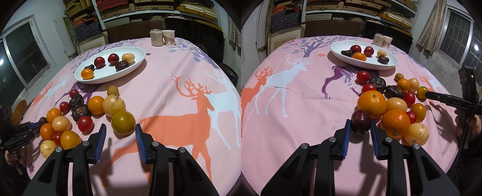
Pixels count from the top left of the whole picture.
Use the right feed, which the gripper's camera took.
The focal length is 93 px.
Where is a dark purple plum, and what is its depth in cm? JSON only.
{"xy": [360, 124], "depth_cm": 10.6}
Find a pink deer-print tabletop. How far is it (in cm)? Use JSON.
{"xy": [301, 105], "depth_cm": 13.7}
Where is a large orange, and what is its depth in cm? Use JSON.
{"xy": [371, 104], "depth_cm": 13.0}
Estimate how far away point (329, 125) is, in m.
0.129
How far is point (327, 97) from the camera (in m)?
0.164
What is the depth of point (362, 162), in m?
0.100
